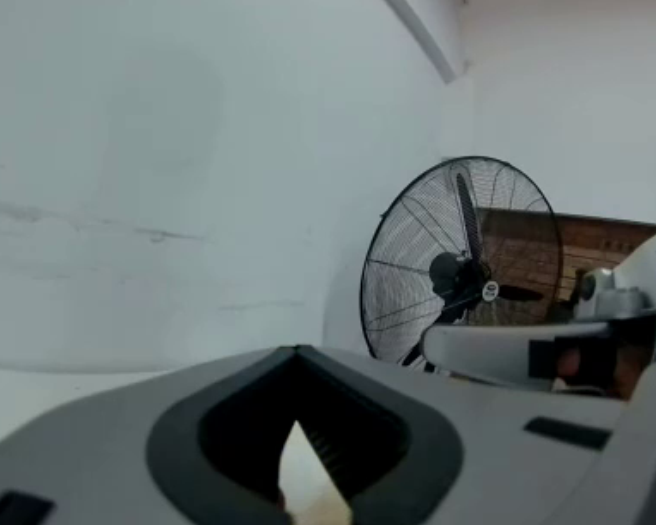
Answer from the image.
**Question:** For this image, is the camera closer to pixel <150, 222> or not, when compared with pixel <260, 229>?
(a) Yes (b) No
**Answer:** (a)

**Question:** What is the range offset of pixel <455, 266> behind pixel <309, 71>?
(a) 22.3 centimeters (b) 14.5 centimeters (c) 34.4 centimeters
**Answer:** (a)

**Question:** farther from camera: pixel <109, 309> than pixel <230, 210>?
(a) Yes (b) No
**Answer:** (b)

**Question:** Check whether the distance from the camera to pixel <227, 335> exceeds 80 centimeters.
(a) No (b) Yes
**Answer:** (a)

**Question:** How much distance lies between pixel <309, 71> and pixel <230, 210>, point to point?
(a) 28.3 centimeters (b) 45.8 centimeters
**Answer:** (b)

